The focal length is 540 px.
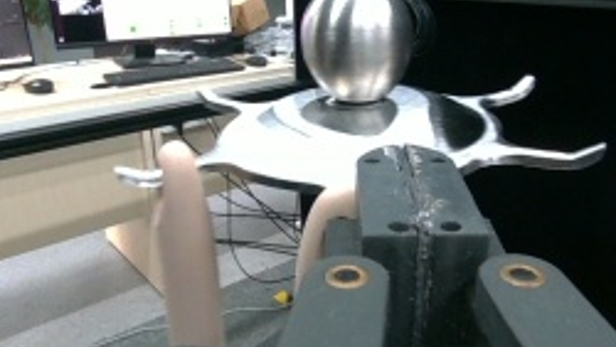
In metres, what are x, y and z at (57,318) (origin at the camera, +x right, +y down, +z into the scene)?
(-0.806, 0.472, 1.832)

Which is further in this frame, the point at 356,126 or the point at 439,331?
the point at 356,126

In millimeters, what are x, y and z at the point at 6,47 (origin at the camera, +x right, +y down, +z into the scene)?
(-925, -390, 1719)

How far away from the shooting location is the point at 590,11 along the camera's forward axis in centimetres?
105.5

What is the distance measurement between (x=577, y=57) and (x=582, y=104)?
10.3 cm

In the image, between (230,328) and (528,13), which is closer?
(528,13)

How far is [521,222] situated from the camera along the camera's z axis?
131.9cm

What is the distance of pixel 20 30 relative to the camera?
1.722 meters

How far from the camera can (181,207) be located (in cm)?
15.0

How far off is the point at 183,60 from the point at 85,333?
37.42 inches

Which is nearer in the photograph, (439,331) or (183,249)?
(439,331)

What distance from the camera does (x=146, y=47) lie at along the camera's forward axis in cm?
195.3

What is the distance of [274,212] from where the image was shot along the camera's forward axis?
7.221ft

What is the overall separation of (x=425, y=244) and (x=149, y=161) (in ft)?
5.582

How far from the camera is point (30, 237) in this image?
5.140 ft

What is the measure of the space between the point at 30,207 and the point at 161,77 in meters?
0.518

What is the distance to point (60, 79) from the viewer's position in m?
1.701
